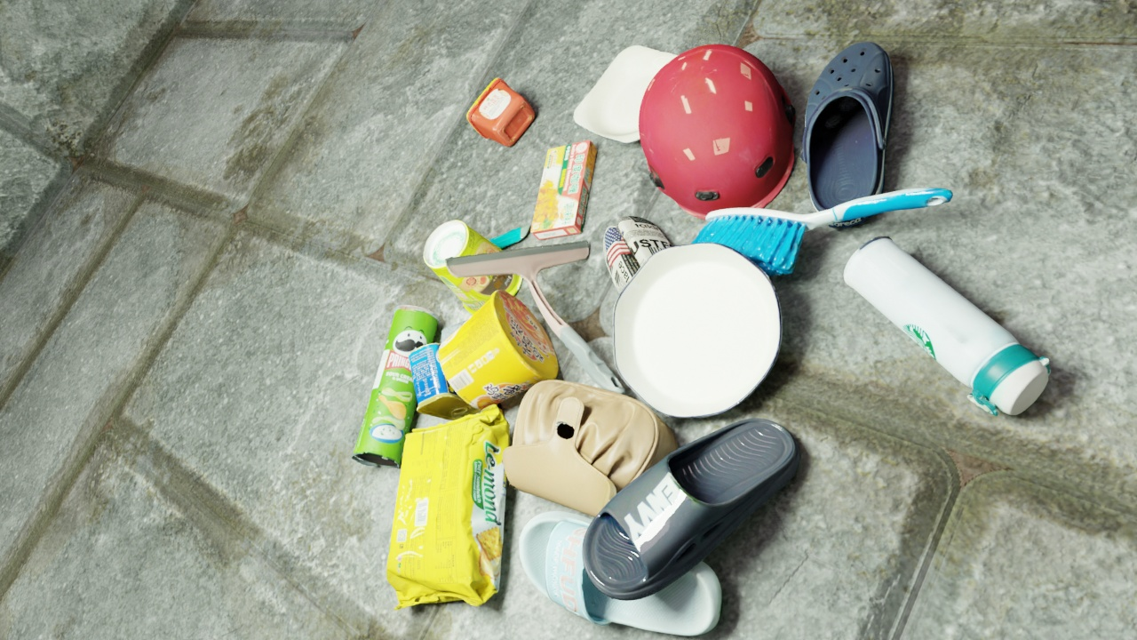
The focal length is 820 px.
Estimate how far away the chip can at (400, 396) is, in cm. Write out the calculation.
Opposite edges: (420, 307), (375, 465)
Physical size parallel to the image plane ≈ 24.1 cm
Size in the image = sqrt((420 - 375)^2 + (465 - 307)^2) = 164 px
Depth = focal length * physical size / size in the image = 820 * 24.1 / 164 = 120.5 cm
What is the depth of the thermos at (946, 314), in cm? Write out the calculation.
Opposite edges: (850, 256), (1037, 399)
Physical size parallel to the image plane ≈ 23.9 cm
Size in the image = sqrt((1037 - 850)^2 + (399 - 256)^2) = 235 px
Depth = focal length * physical size / size in the image = 820 * 23.9 / 235 = 83.4 cm
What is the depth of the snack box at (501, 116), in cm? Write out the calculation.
Opposite edges: (477, 97), (523, 133)
Physical size parallel to the image plane ≈ 9.8 cm
Size in the image = sqrt((523 - 477)^2 + (133 - 97)^2) = 58 px
Depth = focal length * physical size / size in the image = 820 * 9.8 / 58 = 138.6 cm
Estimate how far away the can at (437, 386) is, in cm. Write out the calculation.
Opposite edges: (417, 348), (454, 419)
Physical size parallel to the image plane ≈ 11.0 cm
Size in the image = sqrt((454 - 417)^2 + (419 - 348)^2) = 80 px
Depth = focal length * physical size / size in the image = 820 * 11.0 / 80 = 112.8 cm
